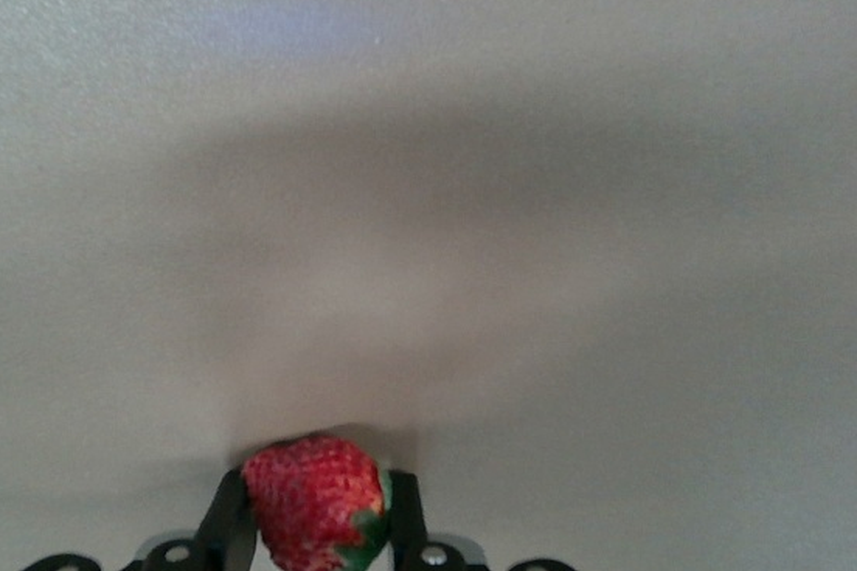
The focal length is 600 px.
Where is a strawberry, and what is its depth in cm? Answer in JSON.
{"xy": [320, 495], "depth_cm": 13.9}
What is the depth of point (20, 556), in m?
0.16
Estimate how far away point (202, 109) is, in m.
0.12
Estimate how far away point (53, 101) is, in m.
0.12
